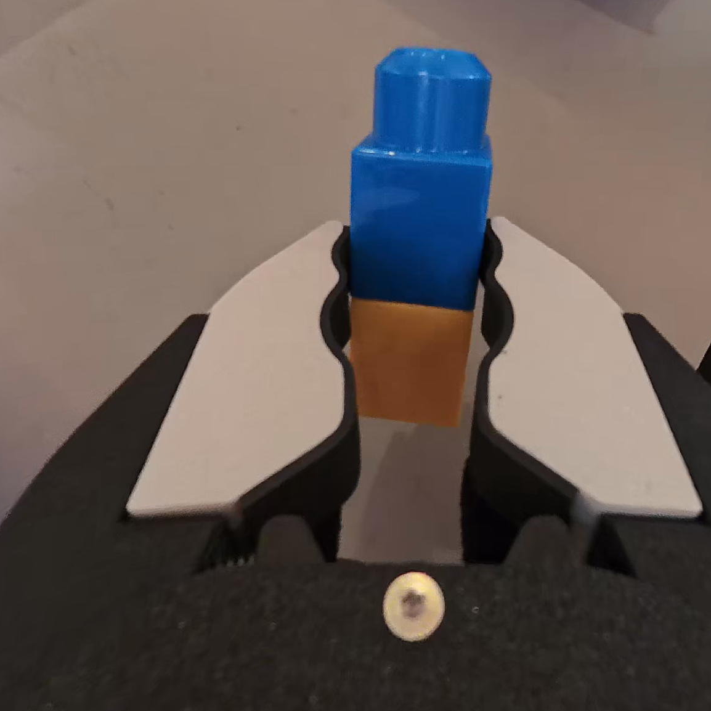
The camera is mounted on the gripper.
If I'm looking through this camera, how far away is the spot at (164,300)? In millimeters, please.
249 mm
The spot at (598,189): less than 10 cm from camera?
no
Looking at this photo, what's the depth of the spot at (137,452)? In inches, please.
3.0 in
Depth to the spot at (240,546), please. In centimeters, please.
7.2 cm
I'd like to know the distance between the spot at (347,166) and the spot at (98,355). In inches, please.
5.9 in
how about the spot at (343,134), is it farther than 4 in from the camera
yes
